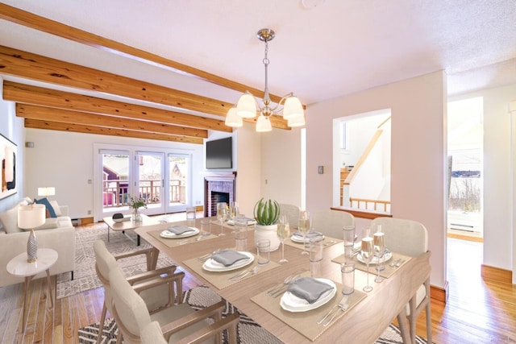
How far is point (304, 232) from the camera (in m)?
1.479
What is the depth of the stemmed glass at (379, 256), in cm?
116.7
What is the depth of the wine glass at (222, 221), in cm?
192.3
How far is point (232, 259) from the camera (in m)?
1.308
